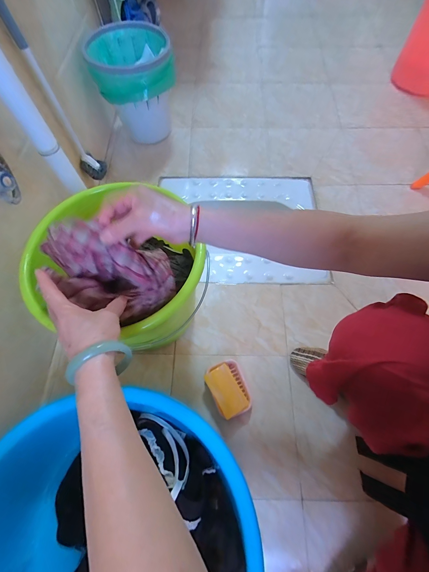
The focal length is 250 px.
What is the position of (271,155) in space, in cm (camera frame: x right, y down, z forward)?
(21.1, -48.4, 92.0)

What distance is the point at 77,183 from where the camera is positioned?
2.059 ft

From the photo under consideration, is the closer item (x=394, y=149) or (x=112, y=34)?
(x=112, y=34)

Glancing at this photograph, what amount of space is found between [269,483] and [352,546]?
0.597 feet

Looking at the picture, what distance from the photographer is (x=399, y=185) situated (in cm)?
89.2

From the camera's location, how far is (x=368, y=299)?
734 mm

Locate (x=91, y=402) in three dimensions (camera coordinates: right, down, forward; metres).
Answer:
(-0.110, 0.105, 0.223)

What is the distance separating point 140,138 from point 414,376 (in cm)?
111.8

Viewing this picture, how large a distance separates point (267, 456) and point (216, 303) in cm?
38.6

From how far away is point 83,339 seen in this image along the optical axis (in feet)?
0.869

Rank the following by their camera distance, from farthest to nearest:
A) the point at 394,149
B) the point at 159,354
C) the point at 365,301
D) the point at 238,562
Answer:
the point at 394,149
the point at 365,301
the point at 159,354
the point at 238,562

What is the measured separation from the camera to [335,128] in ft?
3.306

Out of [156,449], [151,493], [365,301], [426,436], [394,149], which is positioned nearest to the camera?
[151,493]

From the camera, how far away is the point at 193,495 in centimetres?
43.1

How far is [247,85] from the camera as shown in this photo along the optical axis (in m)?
1.100

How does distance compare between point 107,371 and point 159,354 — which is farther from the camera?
point 159,354

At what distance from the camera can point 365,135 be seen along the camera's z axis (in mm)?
1028

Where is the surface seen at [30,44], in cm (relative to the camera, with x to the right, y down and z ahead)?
(-43.9, -57.9, 59.3)

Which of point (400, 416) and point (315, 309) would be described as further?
point (315, 309)

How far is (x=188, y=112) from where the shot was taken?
1028mm

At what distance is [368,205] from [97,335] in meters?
1.032

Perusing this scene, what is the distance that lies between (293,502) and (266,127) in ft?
3.967

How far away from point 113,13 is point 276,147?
71.9 centimetres
